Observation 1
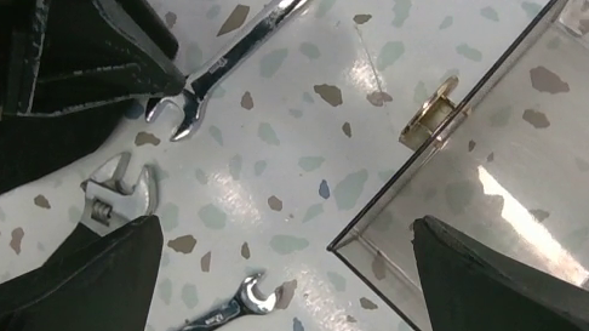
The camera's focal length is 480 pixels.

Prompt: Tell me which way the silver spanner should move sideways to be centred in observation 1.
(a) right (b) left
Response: (a)

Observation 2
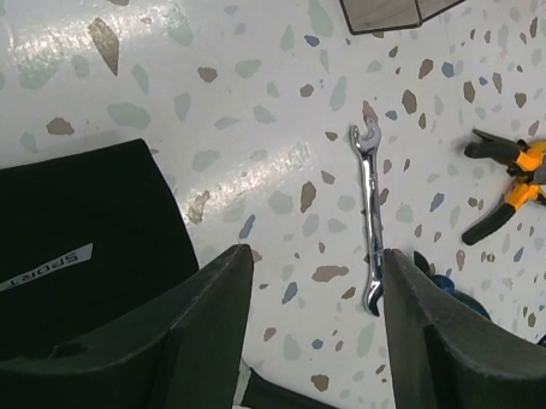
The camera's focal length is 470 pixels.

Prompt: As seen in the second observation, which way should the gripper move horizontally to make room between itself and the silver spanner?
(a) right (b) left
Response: (b)

